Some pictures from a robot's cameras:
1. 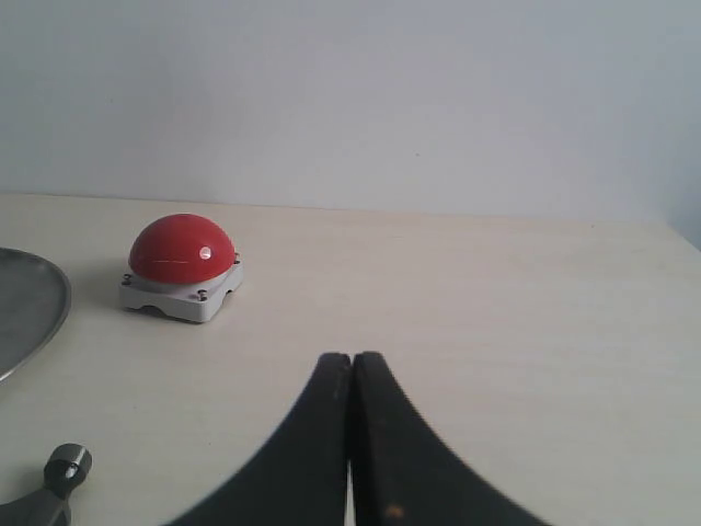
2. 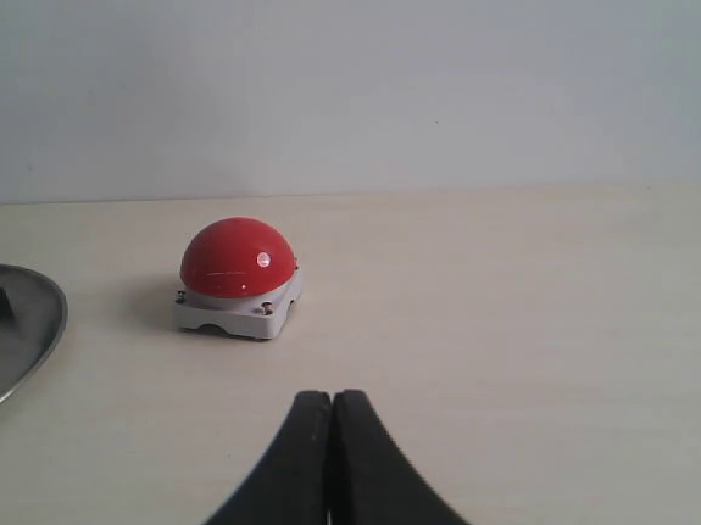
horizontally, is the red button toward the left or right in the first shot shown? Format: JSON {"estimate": "left"}
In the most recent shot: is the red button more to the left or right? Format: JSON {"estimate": "left"}
